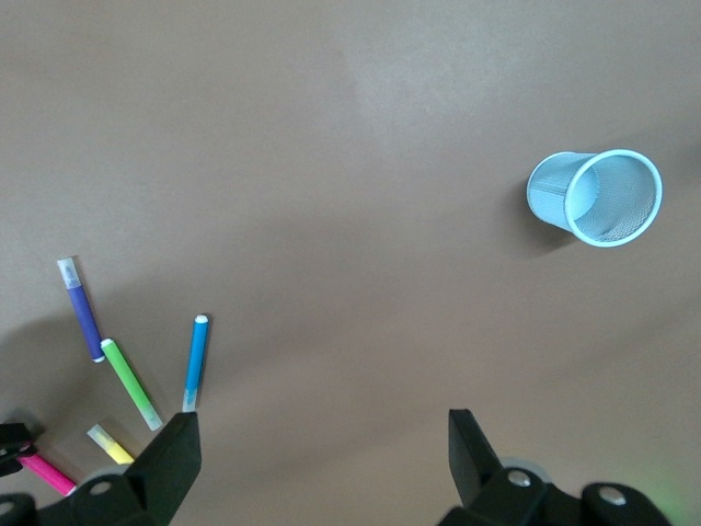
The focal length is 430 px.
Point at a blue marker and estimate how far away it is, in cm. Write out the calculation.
Position in the image: (81, 306)
Edge pixels: (64, 259), (101, 361)
Apparent span = sqrt((101 - 64)**2 + (361 - 259)**2) = 109 px
Real span ~ 13.0 cm
Depth = focal length * real span / apparent span = 430 * 13.0 / 109 = 51.3 cm
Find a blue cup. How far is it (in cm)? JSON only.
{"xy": [602, 197], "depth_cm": 46.6}
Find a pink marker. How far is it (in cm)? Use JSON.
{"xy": [33, 462], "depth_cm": 55.8}
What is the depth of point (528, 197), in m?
0.480
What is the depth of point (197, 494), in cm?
58.3
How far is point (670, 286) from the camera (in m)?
0.511
